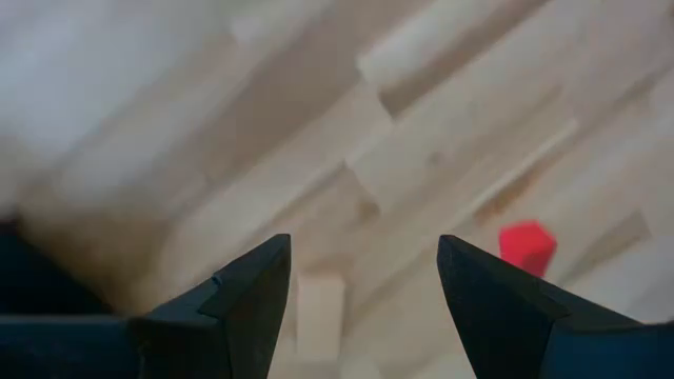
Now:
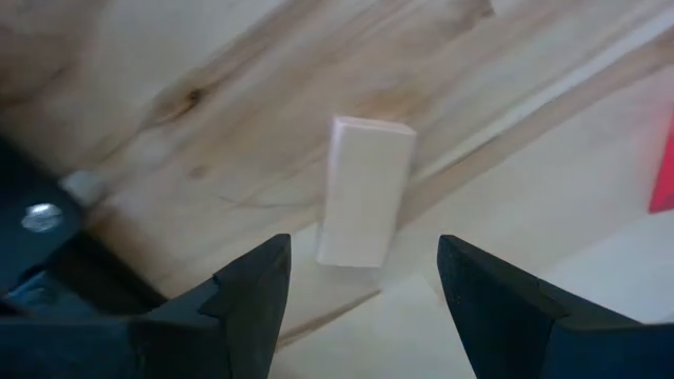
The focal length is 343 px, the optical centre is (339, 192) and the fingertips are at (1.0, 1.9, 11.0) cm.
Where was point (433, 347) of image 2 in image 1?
out of view
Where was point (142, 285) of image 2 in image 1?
out of view
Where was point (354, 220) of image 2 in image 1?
[316, 332]
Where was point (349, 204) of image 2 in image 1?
[311, 323]
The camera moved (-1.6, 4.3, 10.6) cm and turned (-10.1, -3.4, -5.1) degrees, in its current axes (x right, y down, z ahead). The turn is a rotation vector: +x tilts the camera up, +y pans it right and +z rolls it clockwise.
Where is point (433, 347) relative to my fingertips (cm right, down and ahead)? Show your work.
Same point in image 1: out of view, so can't triangulate
Depth ≈ 20.7 cm
Right of the camera = (x - centre x) · depth / focal length = (433 - 339) · 20.7 / 343 = 5.7 cm
Down from the camera = (y - centre y) · depth / focal length = (347 - 192) · 20.7 / 343 = 9.4 cm
From the fingertips = (right, down, depth) - fingertips = (5.7, 9.4, 20.7) - (1.0, 1.9, 11.0) = (4.7, 7.5, 9.7) cm
If I closed now, would that point be between the fingertips? no
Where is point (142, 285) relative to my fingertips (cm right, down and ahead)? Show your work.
Same point in image 1: out of view, so can't triangulate
Depth ≈ 15.4 cm
Right of the camera = (x - centre x) · depth / focal length = (142 - 339) · 15.4 / 343 = -8.8 cm
Down from the camera = (y - centre y) · depth / focal length = (285 - 192) · 15.4 / 343 = 4.2 cm
From the fingertips = (right, down, depth) - fingertips = (-8.8, 4.2, 15.4) - (1.0, 1.9, 11.0) = (-9.8, 2.3, 4.4) cm
If I closed now, would that point be between the fingertips? no
